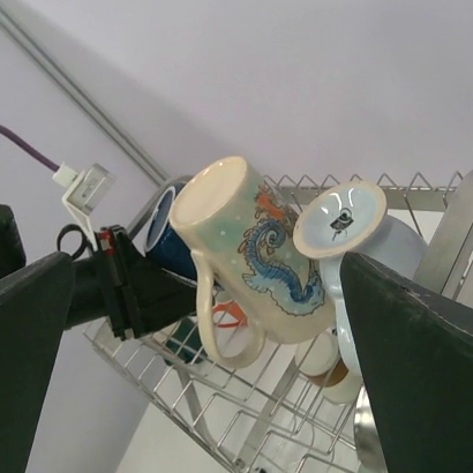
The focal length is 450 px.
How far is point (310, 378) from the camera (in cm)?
59.5
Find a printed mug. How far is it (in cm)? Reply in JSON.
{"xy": [233, 222], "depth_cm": 30.7}
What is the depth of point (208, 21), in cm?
74.7
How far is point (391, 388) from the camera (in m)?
0.108
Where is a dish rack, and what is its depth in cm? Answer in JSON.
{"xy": [258, 418], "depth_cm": 71.3}
